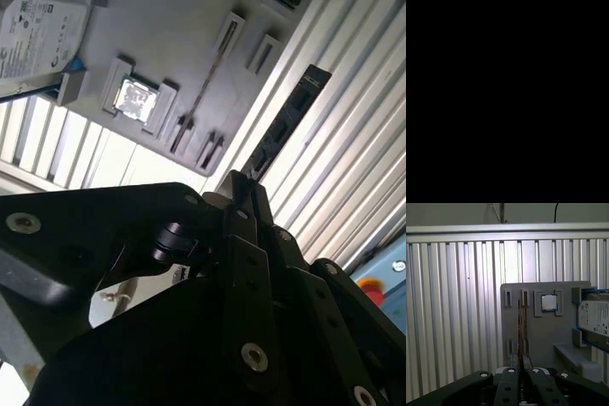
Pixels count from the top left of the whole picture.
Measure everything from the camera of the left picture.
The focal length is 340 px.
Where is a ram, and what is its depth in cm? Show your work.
Position in the image: (288, 116)
Endpoints: (250, 176), (321, 69)
Size in the image = √((321 − 250)² + (176 − 69)²) = 128 px
Physical size ≈ 5.3 cm
Distance from the camera = focal length × physical size ÷ size in the image = 340 × 5.3 ÷ 128 = 14.1 cm
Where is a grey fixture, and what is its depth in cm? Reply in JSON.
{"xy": [172, 48], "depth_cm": 31.8}
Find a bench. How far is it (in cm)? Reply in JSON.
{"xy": [370, 128], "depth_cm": 36.0}
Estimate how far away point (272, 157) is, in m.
0.145
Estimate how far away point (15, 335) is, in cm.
6.4
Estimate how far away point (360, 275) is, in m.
0.417
